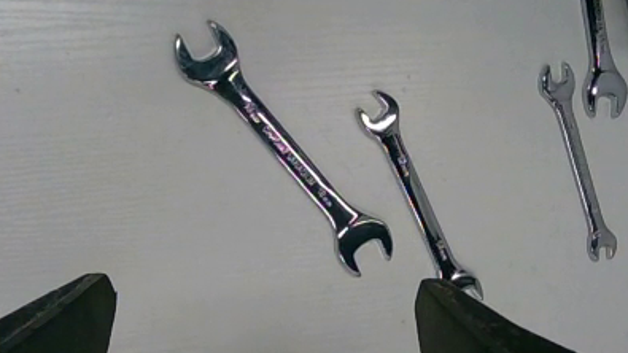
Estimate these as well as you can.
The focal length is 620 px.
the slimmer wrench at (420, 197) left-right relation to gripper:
right
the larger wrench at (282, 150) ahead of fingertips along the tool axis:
16.5 cm
